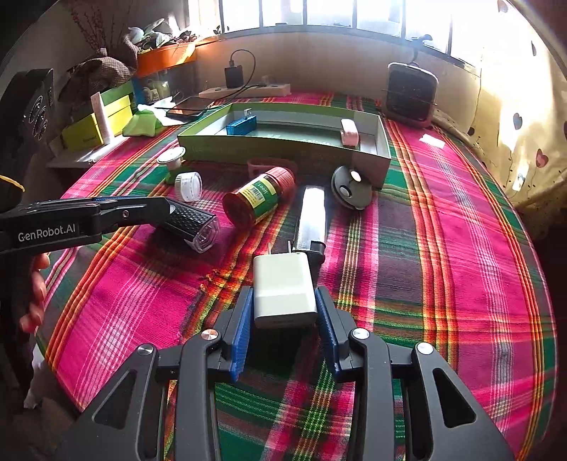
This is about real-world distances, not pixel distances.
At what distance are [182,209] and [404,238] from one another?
0.177 metres

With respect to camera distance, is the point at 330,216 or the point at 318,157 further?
the point at 318,157

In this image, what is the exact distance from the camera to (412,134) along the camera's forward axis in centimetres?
32.1

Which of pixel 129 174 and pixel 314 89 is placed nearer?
pixel 129 174

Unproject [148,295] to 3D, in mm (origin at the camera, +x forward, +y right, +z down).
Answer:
(129, -94, 41)

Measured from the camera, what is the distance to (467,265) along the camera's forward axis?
0.445ft

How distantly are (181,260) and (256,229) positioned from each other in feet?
0.205

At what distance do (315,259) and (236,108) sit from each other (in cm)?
31.4

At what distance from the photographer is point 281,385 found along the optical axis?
95 mm

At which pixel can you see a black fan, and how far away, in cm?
(411, 94), 31.1 cm

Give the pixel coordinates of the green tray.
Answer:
(385, 156)

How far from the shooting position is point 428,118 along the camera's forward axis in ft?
1.063

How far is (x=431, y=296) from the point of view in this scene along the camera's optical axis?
0.123 meters

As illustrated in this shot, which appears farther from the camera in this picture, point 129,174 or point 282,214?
point 129,174

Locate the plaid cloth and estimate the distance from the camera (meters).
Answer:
(461, 270), 0.133 meters

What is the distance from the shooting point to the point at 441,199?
192 mm

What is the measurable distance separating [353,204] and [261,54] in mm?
636

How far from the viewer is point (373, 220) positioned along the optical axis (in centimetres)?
17.3

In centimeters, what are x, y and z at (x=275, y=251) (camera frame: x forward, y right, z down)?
(15.4, -0.4, 0.9)

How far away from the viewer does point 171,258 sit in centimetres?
15.1
